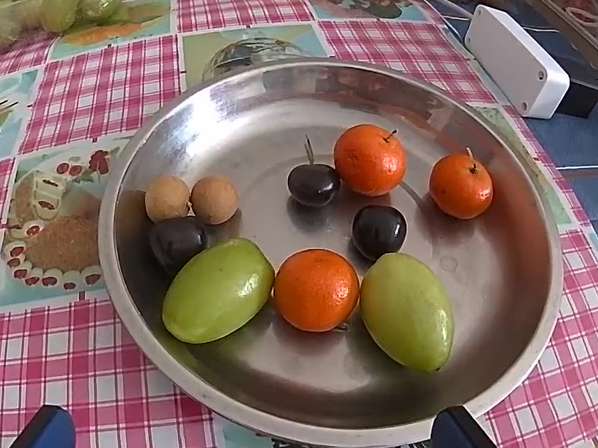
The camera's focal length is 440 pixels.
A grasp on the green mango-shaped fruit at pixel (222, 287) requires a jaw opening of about 4 cm.
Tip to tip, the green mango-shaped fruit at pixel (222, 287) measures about 5 cm.
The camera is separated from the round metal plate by 19 cm.
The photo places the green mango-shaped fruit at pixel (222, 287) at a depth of 18 cm.
